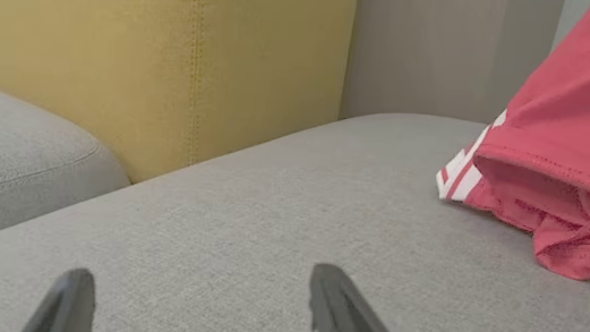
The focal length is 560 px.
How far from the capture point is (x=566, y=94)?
12.87 inches

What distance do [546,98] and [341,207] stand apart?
12.5cm

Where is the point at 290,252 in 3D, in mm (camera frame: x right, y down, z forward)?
(-2, 45, 289)

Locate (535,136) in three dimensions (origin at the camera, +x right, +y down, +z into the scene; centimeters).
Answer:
(12.9, -1.5, 33.1)

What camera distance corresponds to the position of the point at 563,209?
31.9 cm

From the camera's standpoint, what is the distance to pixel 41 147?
519mm

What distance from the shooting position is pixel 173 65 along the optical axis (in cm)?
57.3

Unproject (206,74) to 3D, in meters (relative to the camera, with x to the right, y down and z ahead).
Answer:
(-0.092, -0.094, 0.579)

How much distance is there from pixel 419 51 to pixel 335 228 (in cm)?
47.1

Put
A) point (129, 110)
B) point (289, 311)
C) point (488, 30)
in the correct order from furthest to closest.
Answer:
point (488, 30) → point (129, 110) → point (289, 311)

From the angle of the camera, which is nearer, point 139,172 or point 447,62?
point 139,172

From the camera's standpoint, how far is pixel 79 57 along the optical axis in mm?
638

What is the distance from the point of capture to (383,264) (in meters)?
0.289

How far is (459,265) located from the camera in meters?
0.297

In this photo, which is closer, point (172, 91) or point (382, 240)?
point (382, 240)

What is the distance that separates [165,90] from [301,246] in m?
0.342

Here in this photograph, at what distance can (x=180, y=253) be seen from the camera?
0.281 meters

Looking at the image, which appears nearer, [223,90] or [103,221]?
[103,221]

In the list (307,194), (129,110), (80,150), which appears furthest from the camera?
(129,110)

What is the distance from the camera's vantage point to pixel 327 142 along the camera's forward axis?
1.721 ft

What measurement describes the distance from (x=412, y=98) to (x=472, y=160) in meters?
0.416

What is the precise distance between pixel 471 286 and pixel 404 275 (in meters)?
0.031

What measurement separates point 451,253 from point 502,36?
0.457m
